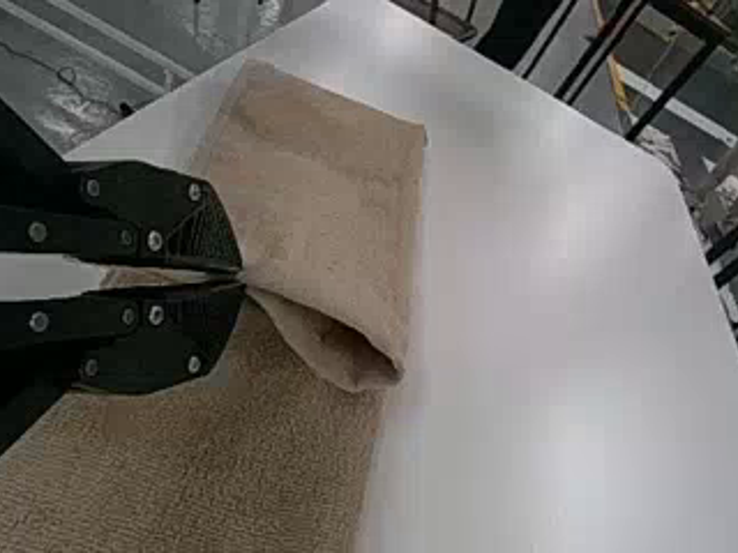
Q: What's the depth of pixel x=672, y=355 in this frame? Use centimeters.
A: 43.9 centimeters
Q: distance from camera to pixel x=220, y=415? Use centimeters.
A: 25.1 centimeters
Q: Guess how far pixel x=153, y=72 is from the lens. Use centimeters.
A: 167.9 centimeters
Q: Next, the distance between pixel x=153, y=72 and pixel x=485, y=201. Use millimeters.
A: 1556 millimeters
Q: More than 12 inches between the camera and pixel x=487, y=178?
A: yes
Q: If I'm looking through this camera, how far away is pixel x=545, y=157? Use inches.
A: 24.3 inches
